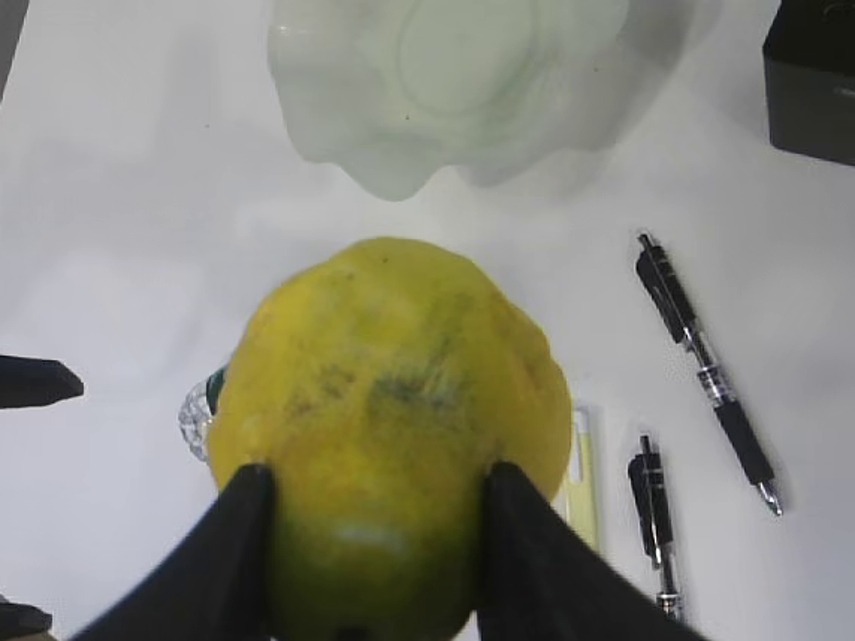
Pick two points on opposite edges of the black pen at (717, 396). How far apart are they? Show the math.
Actual size ≈ 14.9 cm
Endpoints: (638, 238), (776, 514)
Size in the image = √((776 − 638)² + (514 − 238)²) = 309 px
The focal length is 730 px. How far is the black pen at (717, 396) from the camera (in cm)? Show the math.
Depth = focal length × actual size / size in the image = 730 × 14.9 / 309 = 35.2 cm
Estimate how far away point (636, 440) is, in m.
0.378
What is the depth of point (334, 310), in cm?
12.3
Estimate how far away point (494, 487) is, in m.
0.105
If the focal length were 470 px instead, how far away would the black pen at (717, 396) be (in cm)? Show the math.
Depth = focal length × actual size / size in the image = 470 × 14.9 / 309 = 22.7 cm
